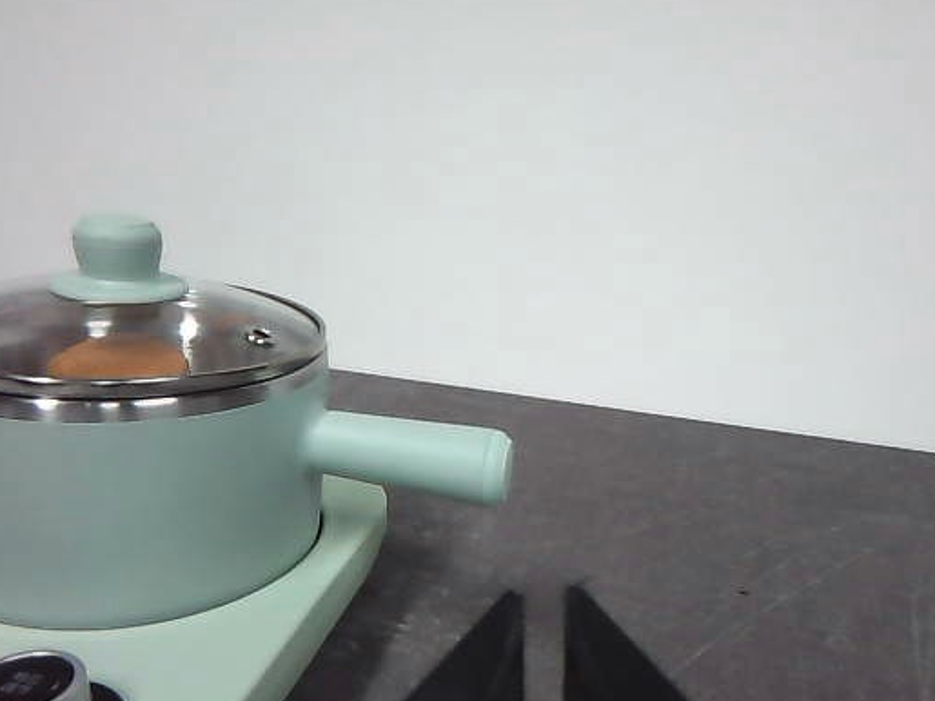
I need the length of the pot handle.
Answer:
About 83 millimeters
How much jaw opening does the pot handle require?
Answer:
About 27 millimeters
Which of the pot handle and the orange-brown potato is at the greater distance from the camera?
Answer:
The pot handle
How much distance lies between the pot handle @ (x=409, y=456) and the orange-brown potato @ (x=118, y=360), point to point?
Answer:
About 107 millimeters
